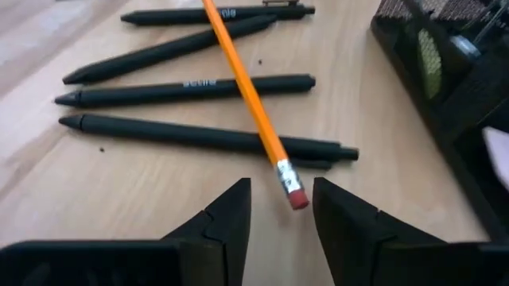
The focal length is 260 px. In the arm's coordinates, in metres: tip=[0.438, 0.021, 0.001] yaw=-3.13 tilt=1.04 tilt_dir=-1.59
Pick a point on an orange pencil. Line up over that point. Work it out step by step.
Orange pencil: at (278, 157)
Going straight down, the gripper lands at: (280, 188)
Gap right in the picture ≈ -0.002 m
Gap up in the picture ≈ 0.009 m
Picture right, in the arm's axes = (cos(yaw), sin(yaw)) = (cos(-3.13), sin(-3.13)) = (-1.000, -0.012)
Picture up, in the arm's axes = (-sin(yaw), cos(yaw)) = (0.012, -1.000)
Move = gap right × picture right + gap up × picture up = -0.002 × (-1.000, -0.012) + 0.009 × (0.012, -1.000) = (0.002, -0.009) m
Target = tip + move = (0.438, 0.021) + (0.002, -0.009) = (0.440, 0.012) m
Distance to move = √(0.002² + (-0.009)²) = 0.009 m
Already lined up (within 0.02 m)? 0.009 < 0.02, so yes
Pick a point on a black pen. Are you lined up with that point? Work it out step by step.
Black pen: at (101, 71)
Going straight down, the gripper lands at: (280, 188)
Gap right in the picture ≈ -0.099 m
Gap up in the picture ≈ 0.069 m
Picture right, in the arm's axes = (cos(yaw), sin(yaw)) = (cos(-3.13), sin(-3.13)) = (-1.000, -0.012)
Picture up, in the arm's axes = (-sin(yaw), cos(yaw)) = (0.012, -1.000)
Move = gap right × picture right + gap up × picture up = -0.099 × (-1.000, -0.012) + 0.069 × (0.012, -1.000) = (0.100, -0.068) m
Target = tip + move = (0.438, 0.021) + (0.100, -0.068) = (0.538, -0.047) m
Distance to move = √(0.100² + (-0.068)²) = 0.121 m
Lined up (within 0.02 m)? 0.121 ≥ 0.02, so no
